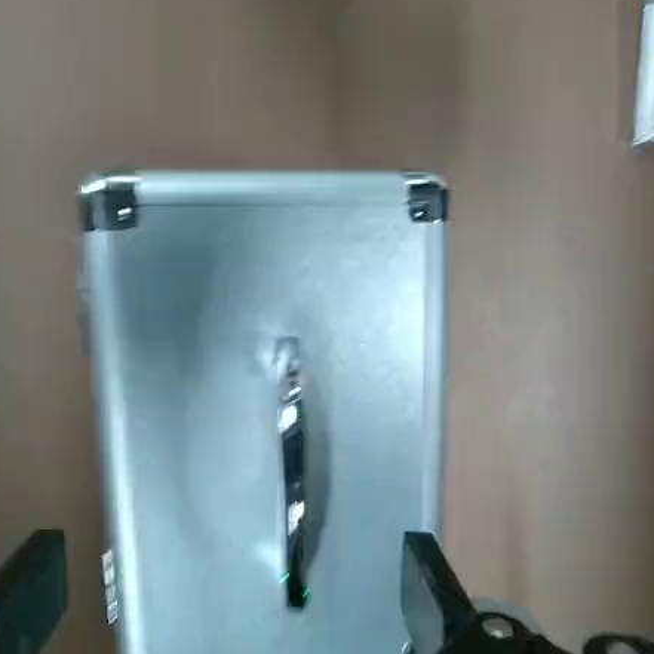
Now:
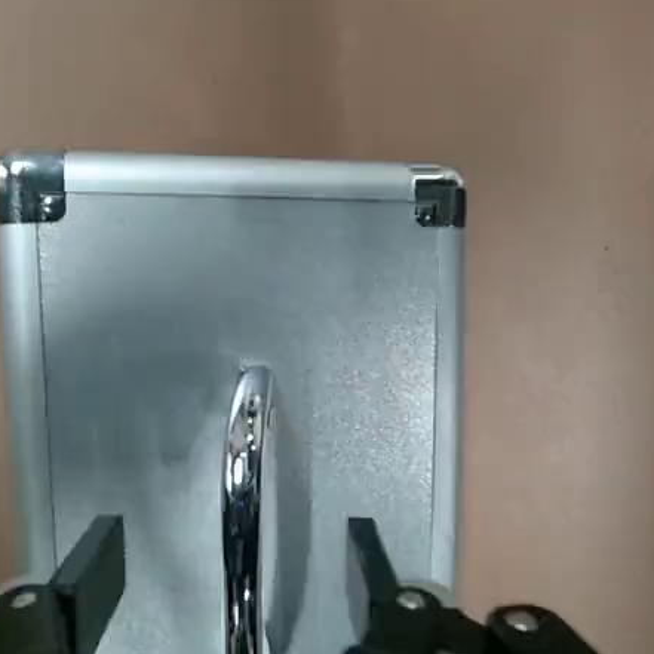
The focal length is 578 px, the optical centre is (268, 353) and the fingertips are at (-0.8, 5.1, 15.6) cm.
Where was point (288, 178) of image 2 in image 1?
[310, 188]
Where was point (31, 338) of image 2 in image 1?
[114, 322]
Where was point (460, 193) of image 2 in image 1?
[444, 193]
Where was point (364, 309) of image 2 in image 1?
[370, 290]
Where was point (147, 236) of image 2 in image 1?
[204, 238]
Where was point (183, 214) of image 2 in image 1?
[231, 219]
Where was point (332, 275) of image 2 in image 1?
[345, 263]
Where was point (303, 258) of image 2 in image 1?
[322, 251]
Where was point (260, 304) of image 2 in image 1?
[290, 289]
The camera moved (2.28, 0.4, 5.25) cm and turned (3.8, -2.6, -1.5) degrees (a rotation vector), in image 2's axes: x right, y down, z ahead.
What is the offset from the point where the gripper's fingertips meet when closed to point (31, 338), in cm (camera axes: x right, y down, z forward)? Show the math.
In image 1: (114, 322)
Lens distortion: small
With the camera's turn undone = (114, 322) rotated by (-3.8, 2.6, 1.5) degrees = (142, 357)
Shift in x = 142 - 31 = 111 px
Pixels from centre = 142 - 268 = -126 px
Depth = (focal length * move right - pixels from centre * move ahead) / shift = (578 * 2.28 - (-126) * 5.25) / 111 = (1317.84 - (-661.5)) / 111 = 1979.34 / 111 = 17.8 cm
Right of the camera = (x - centre x) * depth / focal length = (31 - 268) * 17.8 / 578 = -7.3 cm
Down from the camera = (y - centre y) * depth / focal length = (338 - 353) * 17.8 / 578 = -0.5 cm
Offset = (right, down, depth) - fingertips = (-7.3, -0.5, 17.8) - (-0.8, 5.1, 15.6) = (-6.5, -5.6, 2.2) cm
Between the fingers? no
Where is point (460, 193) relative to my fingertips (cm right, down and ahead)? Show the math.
In image 1: (444, 193)
Lens distortion: small
With the camera's turn undone = (444, 193) rotated by (-3.8, 2.6, 1.5) degrees = (474, 236)
Shift in y = 236 - 193 = 43 px
Pixels from centre = 236 - 353 = -117 px
Depth = (focal length * move down - pixels from centre * move ahead) / shift = (578 * 0.4 - (-117) * 5.25) / 43 = (231.2 - (-614.25)) / 43 = 845.45 / 43 = 19.7 cm
Right of the camera = (x - centre x) * depth / focal length = (460 - 268) * 19.7 / 578 = 6.5 cm
Down from the camera = (y - centre y) * depth / focal length = (193 - 353) * 19.7 / 578 = -5.5 cm
Offset = (right, down, depth) - fingertips = (6.5, -5.5, 19.7) - (-0.8, 5.1, 15.6) = (7.3, -10.6, 4.1) cm
Between the fingers? no
